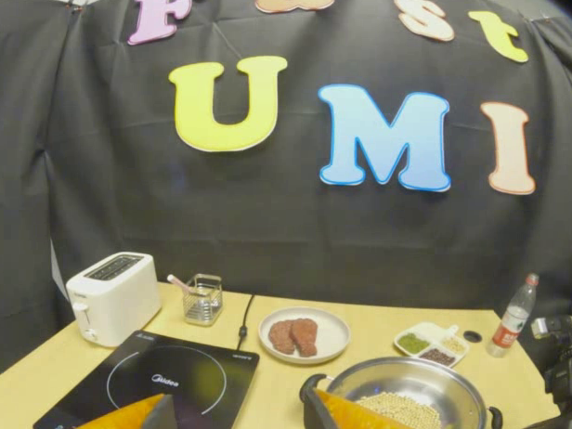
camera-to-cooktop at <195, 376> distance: 429 millimeters
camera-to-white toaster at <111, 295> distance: 520 millimeters
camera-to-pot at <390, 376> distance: 450 millimeters
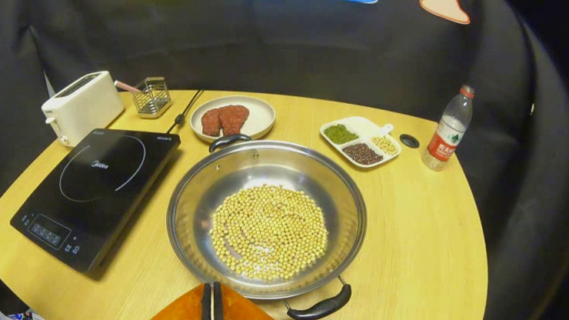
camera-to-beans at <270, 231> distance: 357 millimeters
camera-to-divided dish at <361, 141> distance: 548 millimeters
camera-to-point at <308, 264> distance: 320 millimeters
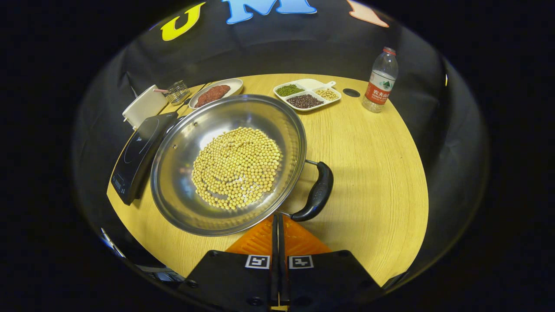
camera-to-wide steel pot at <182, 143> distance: 242 millimeters
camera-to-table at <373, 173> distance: 201 millimeters
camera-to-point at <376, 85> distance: 221 millimeters
